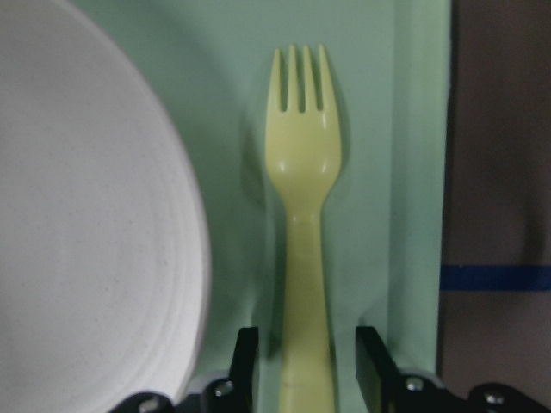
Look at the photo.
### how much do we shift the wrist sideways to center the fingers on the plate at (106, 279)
3.1 inches to the left

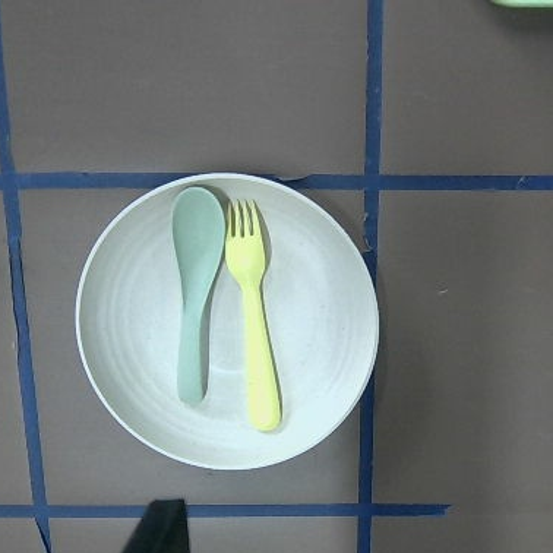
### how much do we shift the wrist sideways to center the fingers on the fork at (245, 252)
3.2 inches to the left

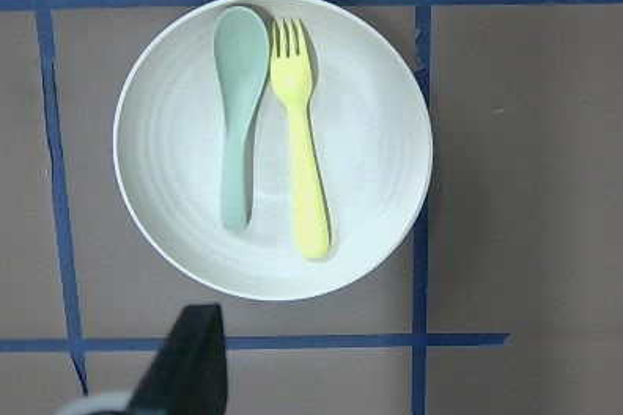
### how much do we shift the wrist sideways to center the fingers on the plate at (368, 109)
1.3 inches to the left

